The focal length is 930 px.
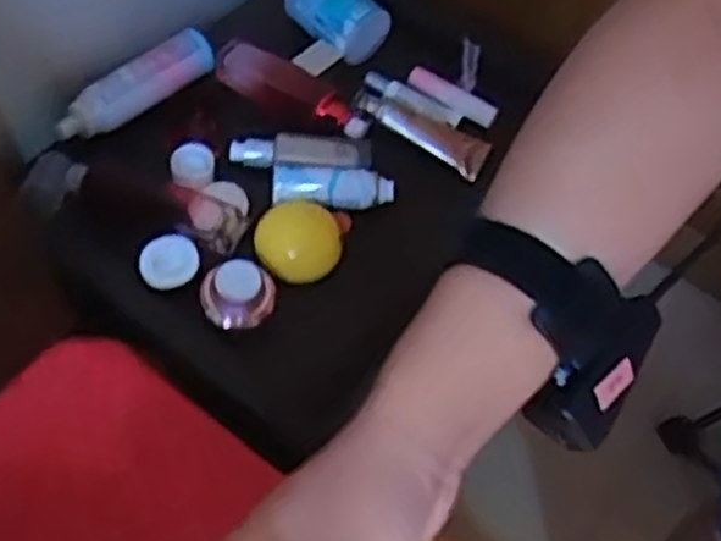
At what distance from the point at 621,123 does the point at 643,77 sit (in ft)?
0.064

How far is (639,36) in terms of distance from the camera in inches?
14.69

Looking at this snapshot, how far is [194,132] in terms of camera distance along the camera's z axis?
822 millimetres

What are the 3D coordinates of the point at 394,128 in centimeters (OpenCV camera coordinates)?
(3.1, -13.1, 86.6)

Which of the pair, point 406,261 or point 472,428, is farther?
point 406,261

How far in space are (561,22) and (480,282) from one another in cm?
78.6

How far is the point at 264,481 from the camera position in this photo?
67.0 cm

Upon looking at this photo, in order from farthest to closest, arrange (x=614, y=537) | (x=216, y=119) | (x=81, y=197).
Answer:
(x=614, y=537)
(x=216, y=119)
(x=81, y=197)

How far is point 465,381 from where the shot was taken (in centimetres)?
35.9

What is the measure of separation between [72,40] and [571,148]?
0.605m

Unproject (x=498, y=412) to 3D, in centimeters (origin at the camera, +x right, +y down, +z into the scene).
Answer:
(5.4, 5.6, 37.1)

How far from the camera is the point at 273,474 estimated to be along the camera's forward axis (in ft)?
2.206

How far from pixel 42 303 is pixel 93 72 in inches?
12.87

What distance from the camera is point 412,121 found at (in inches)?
34.24

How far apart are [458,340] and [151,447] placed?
0.373 metres

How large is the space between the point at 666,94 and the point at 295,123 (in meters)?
0.511

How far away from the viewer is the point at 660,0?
0.373 m

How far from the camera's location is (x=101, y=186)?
759 mm

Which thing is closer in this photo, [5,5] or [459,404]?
[459,404]

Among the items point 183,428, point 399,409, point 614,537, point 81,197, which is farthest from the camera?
point 614,537

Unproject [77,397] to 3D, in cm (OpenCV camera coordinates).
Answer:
(-20.3, 9.1, 65.8)

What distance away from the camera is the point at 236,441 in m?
0.679

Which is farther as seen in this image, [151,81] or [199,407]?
[151,81]
